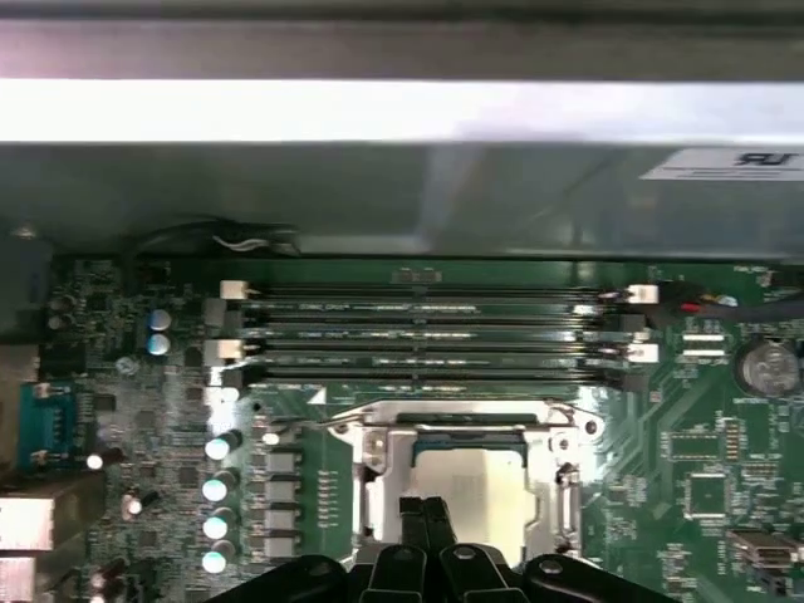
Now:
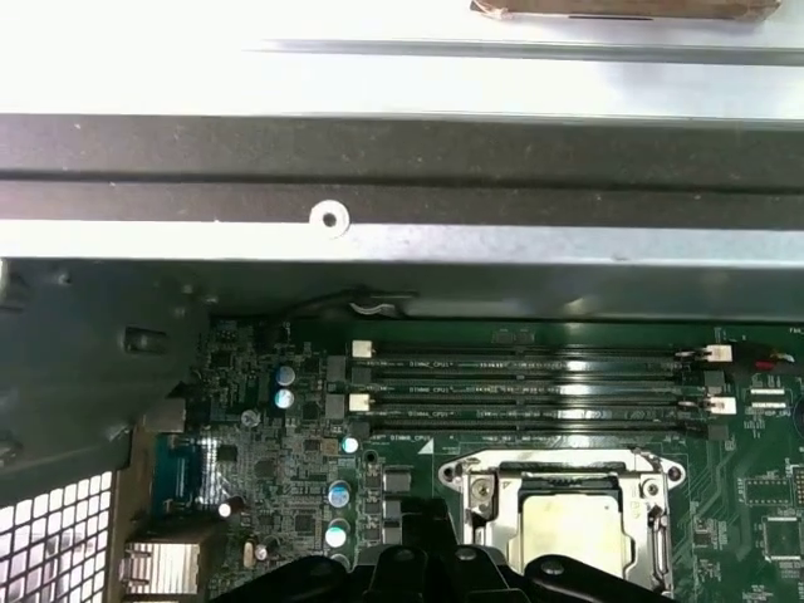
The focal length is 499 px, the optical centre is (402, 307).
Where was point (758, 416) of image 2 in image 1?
[690, 365]
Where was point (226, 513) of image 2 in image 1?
[97, 465]
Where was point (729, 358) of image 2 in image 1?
[654, 300]
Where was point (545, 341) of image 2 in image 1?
[452, 281]
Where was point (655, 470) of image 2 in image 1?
[568, 423]
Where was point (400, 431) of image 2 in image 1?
[288, 379]
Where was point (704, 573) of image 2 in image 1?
[617, 531]
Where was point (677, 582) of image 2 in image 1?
[587, 541]
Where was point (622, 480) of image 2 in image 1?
[529, 433]
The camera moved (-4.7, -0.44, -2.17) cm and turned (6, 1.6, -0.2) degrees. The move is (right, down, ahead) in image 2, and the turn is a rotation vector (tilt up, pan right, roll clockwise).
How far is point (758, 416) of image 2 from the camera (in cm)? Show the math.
In image 1: (690, 365)
Lens distortion: small
With the camera's turn undone = (690, 365) rotated by (-6, -1.6, 0.2) degrees = (676, 418)
Disparity in x = 676 - 758 = -82 px
Pixels from centre = 676 - 402 = 274 px
Depth = (focal length * move right - pixels from centre * move ahead) / disparity = (499 * (-4.7) - 274 * (-2.17)) / (-82) = (-2345.3 - (-594.58)) / (-82) = -1750.72 / (-82) = 21.4 cm
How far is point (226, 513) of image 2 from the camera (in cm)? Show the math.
In image 1: (97, 465)
Lens distortion: small
With the camera's turn undone = (97, 465) rotated by (-6, -1.6, 0.2) degrees = (64, 527)
Disparity in x = 64 - 226 = -162 px
Pixels from centre = 64 - 402 = -338 px
Depth = (focal length * move right - pixels from centre * move ahead) / disparity = (499 * (-4.7) - (-338) * (-2.17)) / (-162) = (-2345.3 - 733.46) / (-162) = -3078.76 / (-162) = 19.0 cm
